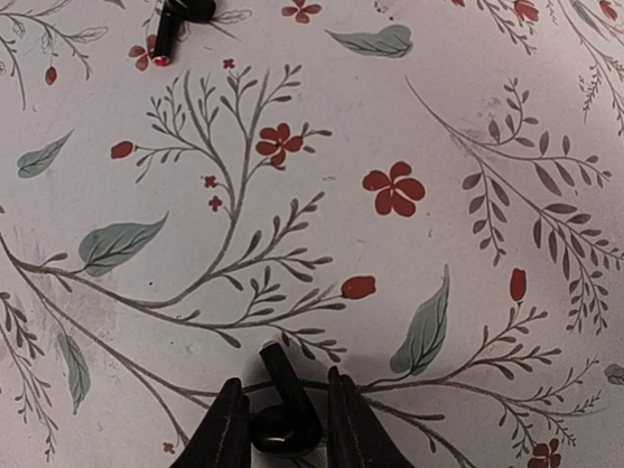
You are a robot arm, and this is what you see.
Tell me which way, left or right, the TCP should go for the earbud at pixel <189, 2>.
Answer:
Left
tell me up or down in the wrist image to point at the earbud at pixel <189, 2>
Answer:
Up
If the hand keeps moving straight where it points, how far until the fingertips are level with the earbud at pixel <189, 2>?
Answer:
0.07 m
